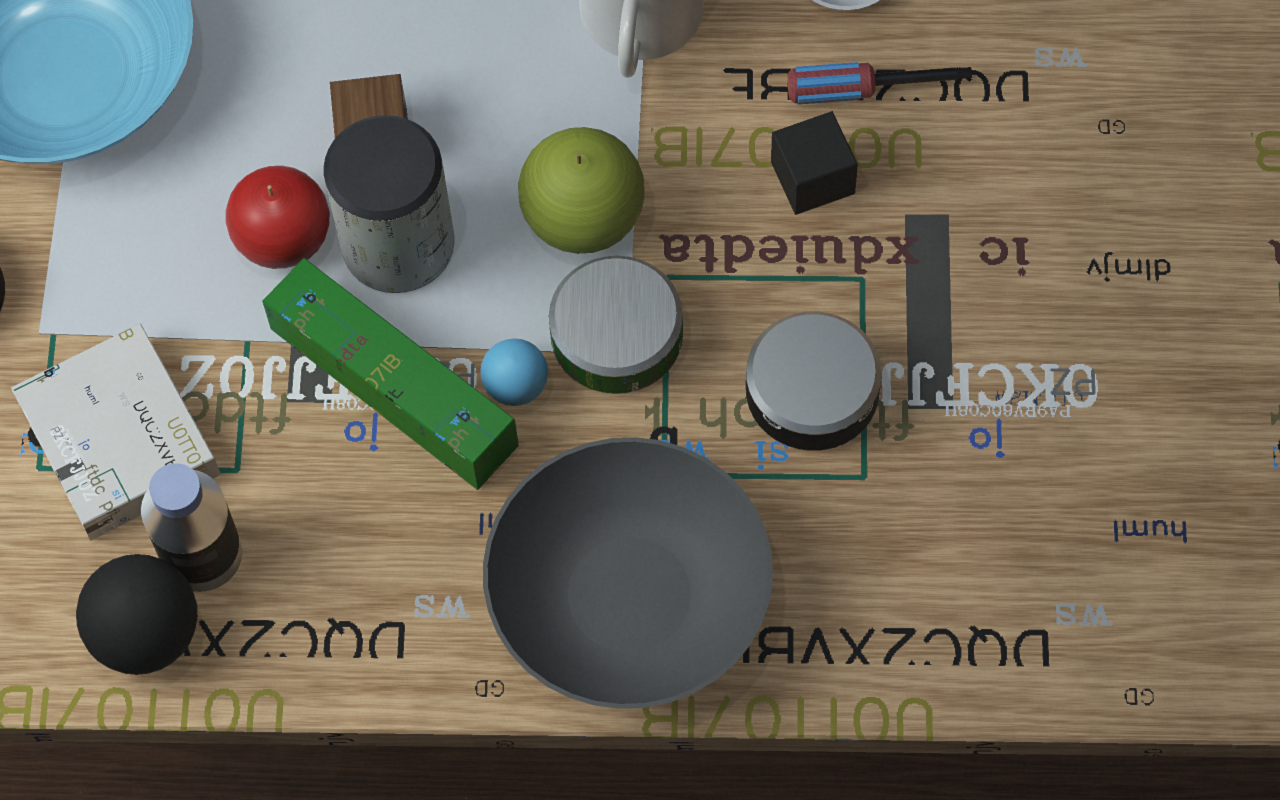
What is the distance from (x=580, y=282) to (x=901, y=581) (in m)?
0.278

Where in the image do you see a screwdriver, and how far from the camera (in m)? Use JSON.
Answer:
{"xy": [856, 81], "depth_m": 2.028}

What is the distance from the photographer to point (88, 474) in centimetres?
191.8

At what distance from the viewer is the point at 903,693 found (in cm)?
187.9

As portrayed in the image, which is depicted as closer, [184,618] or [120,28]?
[184,618]

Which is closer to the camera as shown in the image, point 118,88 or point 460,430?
point 460,430

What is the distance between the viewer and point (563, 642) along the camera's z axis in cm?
188.9

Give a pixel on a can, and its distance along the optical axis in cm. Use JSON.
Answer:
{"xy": [813, 381], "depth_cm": 192.7}

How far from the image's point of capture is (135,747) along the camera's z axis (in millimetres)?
2523

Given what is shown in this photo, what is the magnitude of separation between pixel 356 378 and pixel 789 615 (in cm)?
30.9

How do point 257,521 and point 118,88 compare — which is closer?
point 257,521

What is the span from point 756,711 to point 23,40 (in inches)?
26.79

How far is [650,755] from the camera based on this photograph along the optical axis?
251.1 centimetres

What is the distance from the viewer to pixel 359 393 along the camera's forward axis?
6.415ft

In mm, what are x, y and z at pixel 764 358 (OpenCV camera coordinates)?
(78, -26, 1934)

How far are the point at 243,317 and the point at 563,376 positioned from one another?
0.212 m

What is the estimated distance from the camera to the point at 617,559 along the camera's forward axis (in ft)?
6.279

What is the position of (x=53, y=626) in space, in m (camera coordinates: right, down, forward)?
(-0.363, 0.140, 1.908)

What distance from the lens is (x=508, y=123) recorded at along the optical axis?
6.711 feet
